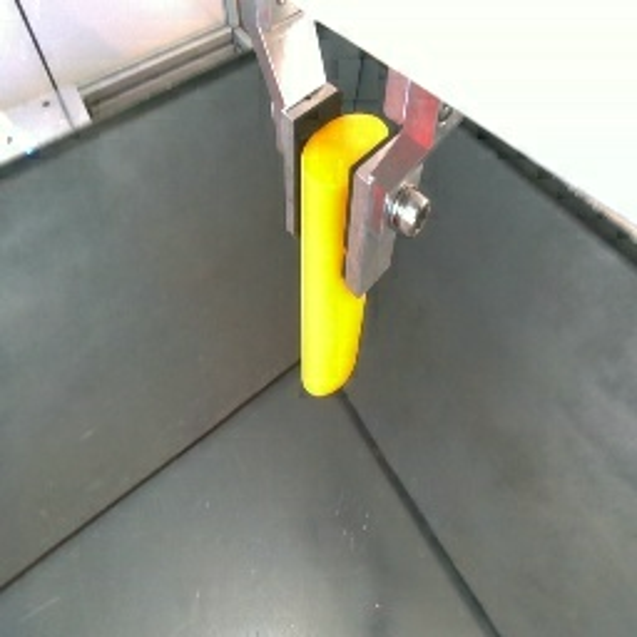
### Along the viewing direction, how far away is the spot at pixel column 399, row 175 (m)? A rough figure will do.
It's 0.11m away.

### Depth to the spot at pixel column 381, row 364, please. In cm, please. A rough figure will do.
About 35cm from the camera.

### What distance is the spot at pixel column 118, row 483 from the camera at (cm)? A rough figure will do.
Depth: 33cm.

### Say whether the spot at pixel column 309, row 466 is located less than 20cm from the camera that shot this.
no

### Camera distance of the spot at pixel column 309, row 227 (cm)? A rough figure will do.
I'd say 14cm.

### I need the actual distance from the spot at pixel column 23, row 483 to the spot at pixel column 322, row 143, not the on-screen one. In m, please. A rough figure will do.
The distance is about 0.32m.

